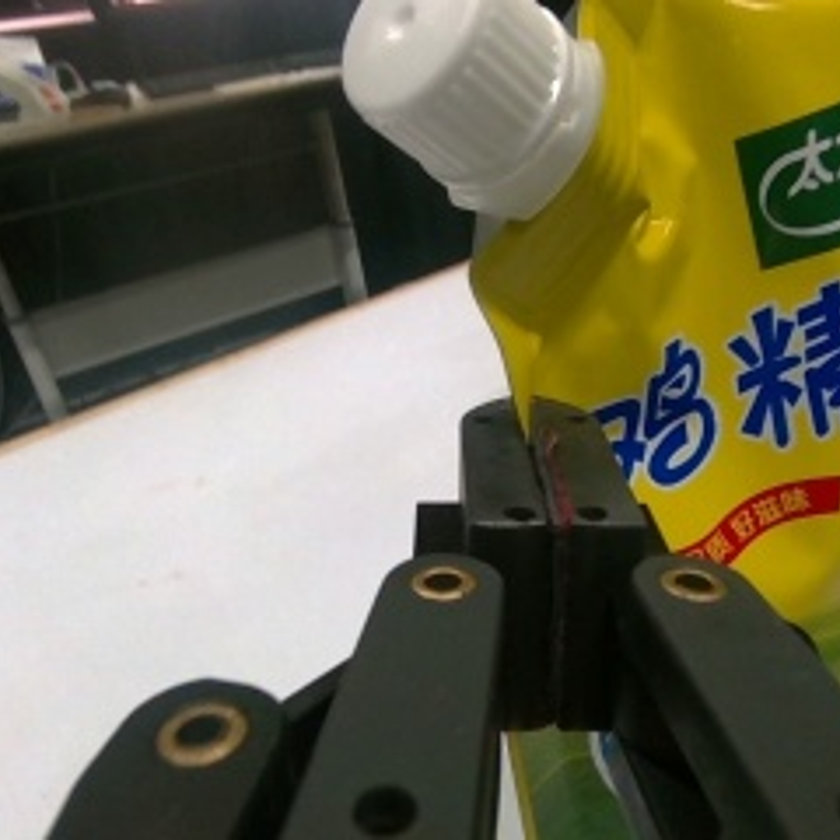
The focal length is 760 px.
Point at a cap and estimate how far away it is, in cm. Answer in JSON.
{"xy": [467, 96], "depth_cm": 8.2}
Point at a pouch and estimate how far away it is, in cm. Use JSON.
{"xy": [827, 351], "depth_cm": 10.9}
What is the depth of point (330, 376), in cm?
46.0
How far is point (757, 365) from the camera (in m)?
0.107
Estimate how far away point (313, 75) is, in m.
1.300
